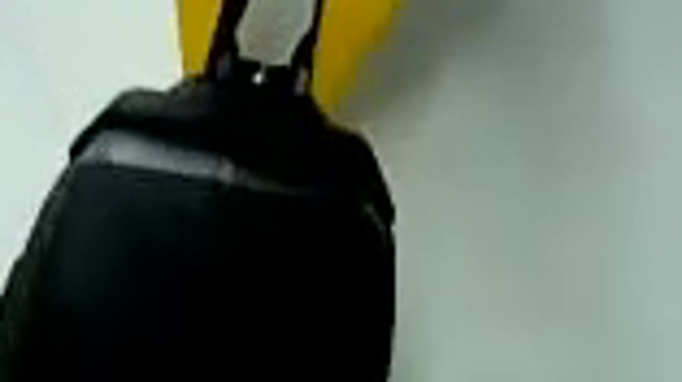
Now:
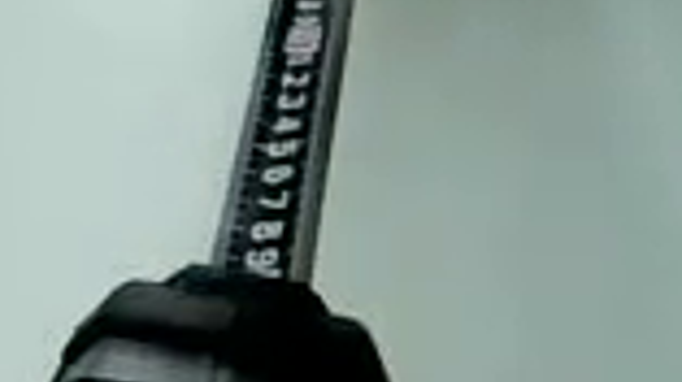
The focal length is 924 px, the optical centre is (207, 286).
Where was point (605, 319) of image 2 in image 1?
[604, 203]
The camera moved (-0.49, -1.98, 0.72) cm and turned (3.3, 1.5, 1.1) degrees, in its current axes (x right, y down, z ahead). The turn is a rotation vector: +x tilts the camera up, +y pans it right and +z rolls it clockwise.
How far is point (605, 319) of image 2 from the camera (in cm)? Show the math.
Same point in image 1: (604, 203)
Lens distortion: too large to triangulate
Estimated depth ≈ 22.9 cm
